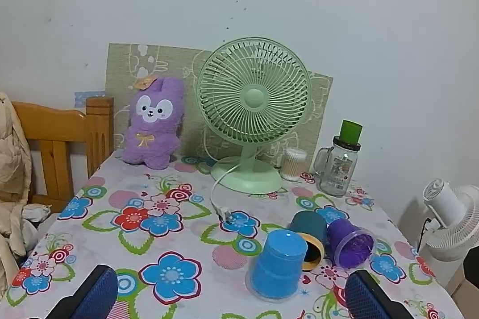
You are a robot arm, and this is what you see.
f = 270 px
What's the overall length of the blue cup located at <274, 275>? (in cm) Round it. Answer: 10 cm.
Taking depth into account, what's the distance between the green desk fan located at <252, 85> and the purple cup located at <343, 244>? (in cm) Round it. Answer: 31 cm.
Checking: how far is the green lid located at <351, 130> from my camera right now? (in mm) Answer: 601 mm.
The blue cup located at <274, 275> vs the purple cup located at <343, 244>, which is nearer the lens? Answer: The blue cup.
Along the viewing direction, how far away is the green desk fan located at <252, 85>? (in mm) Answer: 465 mm.
